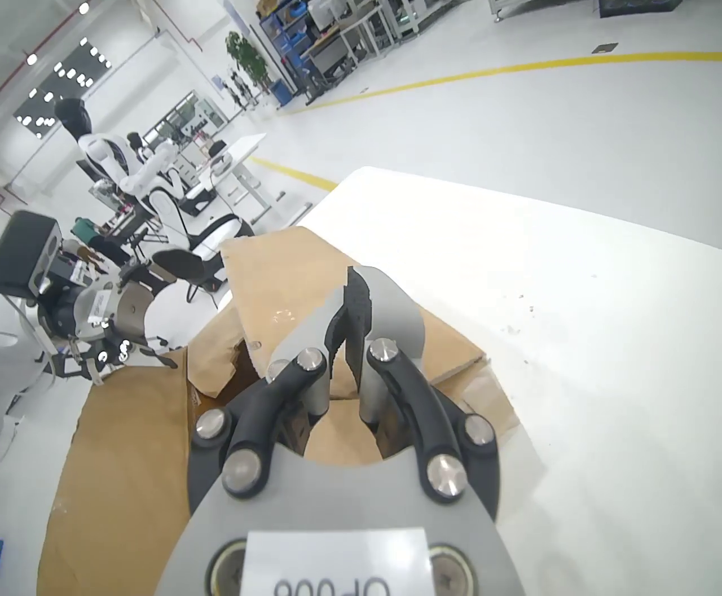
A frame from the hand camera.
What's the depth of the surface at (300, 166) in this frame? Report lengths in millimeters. 3031 mm.
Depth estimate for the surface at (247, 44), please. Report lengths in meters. 4.706 m.
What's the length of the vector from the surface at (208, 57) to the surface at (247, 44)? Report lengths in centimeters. 112.6 cm.
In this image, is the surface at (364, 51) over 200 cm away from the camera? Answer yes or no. Yes.
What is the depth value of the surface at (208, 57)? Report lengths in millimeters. 5192 mm.
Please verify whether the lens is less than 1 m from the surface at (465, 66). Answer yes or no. No.
